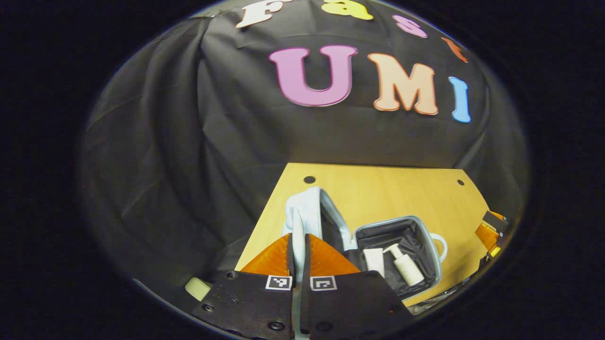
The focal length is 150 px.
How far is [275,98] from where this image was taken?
20.29 inches

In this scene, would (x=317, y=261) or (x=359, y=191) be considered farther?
(x=359, y=191)

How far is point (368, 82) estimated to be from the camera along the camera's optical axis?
16.52 inches

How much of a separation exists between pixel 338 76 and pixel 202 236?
1067 millimetres

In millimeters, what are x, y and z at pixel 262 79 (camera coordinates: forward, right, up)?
(460, -152, 408)

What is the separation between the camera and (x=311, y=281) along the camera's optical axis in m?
0.061

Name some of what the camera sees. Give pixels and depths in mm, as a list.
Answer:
- lid handle (297, 226): 131 mm

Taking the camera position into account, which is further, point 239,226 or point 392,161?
point 239,226

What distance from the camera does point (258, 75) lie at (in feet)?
1.472

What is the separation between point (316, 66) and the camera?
0.407 meters

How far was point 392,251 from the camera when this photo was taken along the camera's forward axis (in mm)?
305

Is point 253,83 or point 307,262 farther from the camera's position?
point 253,83

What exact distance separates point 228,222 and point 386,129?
3.362 ft

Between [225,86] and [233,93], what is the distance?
2.23 inches

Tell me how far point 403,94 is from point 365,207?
52.0 cm

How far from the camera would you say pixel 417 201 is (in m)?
0.457

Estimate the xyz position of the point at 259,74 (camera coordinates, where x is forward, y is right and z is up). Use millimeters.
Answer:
(447, -163, 427)

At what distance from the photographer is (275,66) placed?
0.422 meters
